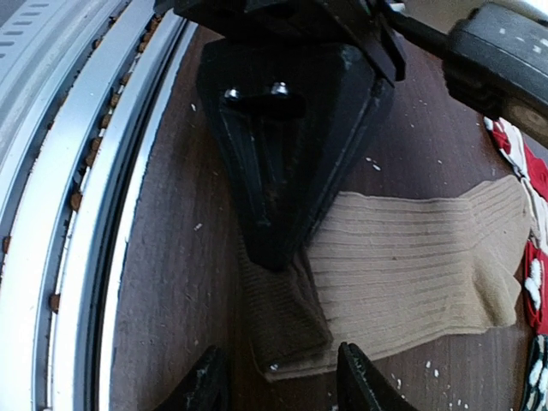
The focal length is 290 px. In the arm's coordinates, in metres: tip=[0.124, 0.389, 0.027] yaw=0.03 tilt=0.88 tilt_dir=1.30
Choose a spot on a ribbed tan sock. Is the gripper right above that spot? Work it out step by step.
Ribbed tan sock: pixel (409, 271)
Going straight down, the gripper lands at: (278, 358)
Error right in the picture ≈ 0.077 m
Error up in the picture ≈ 0.037 m
Picture right, in the arm's axes = (cos(yaw), sin(yaw)) = (cos(0.03), sin(0.03)) = (1.000, 0.030)
Picture up, in the arm's axes = (-sin(yaw), cos(yaw)) = (-0.030, 1.000)
Move = error right × picture right + error up × picture up = 0.077 × (1.000, 0.030) + 0.037 × (-0.030, 1.000) = (0.076, 0.039) m
Goal = tip + move = (0.124, 0.389) + (0.076, 0.039) = (0.200, 0.428) m
Length of the move = √(0.076² + 0.039²) = 0.085 m
Lined up (within 0.02 m)? 0.085 ≥ 0.02, so no
